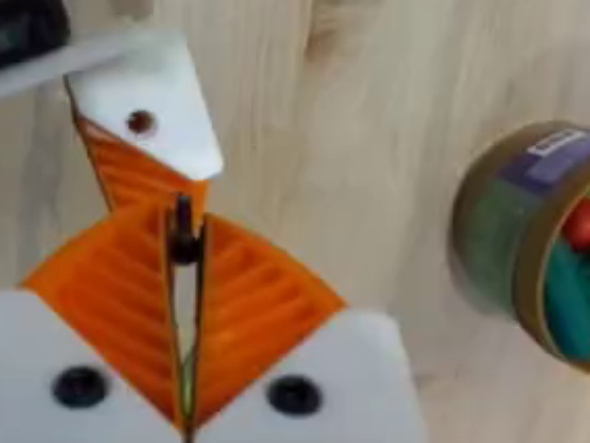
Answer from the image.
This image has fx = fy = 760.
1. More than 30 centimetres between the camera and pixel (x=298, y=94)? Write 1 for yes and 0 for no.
1
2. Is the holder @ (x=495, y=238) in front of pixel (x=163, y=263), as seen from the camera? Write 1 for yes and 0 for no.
0
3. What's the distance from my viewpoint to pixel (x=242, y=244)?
Roughly 18.1 centimetres.
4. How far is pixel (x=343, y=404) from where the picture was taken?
Roughly 14.0 centimetres.
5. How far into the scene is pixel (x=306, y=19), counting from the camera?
Roughly 44.9 centimetres.
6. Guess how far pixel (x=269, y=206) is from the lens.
Roughly 47.5 centimetres.
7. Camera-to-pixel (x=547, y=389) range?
Roughly 61.1 centimetres.
